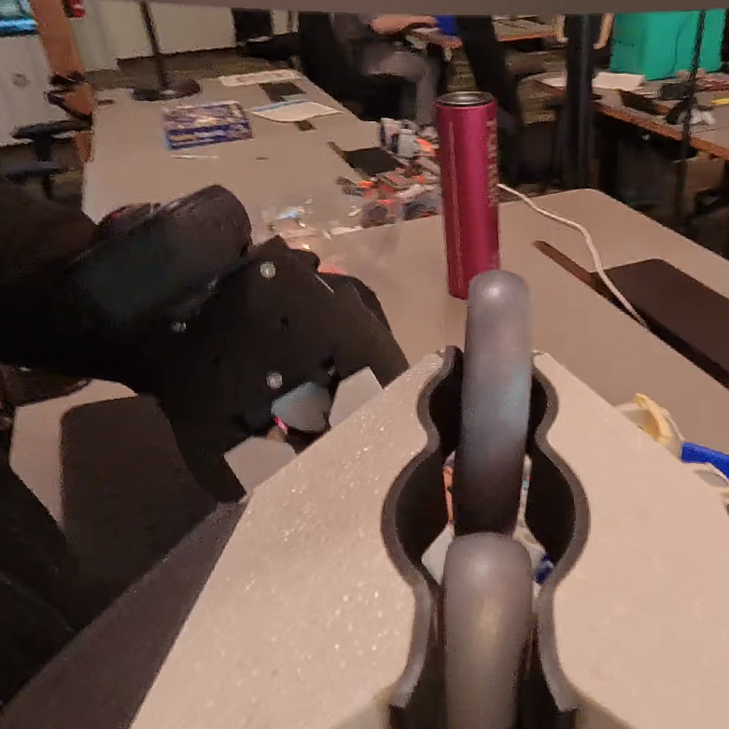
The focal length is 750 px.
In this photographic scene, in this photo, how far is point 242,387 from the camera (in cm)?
30.0

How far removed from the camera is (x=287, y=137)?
7.225 ft

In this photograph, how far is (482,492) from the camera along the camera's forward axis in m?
0.108

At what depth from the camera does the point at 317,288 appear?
297 millimetres

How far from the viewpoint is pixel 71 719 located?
0.232 ft

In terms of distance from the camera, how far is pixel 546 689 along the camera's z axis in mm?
69
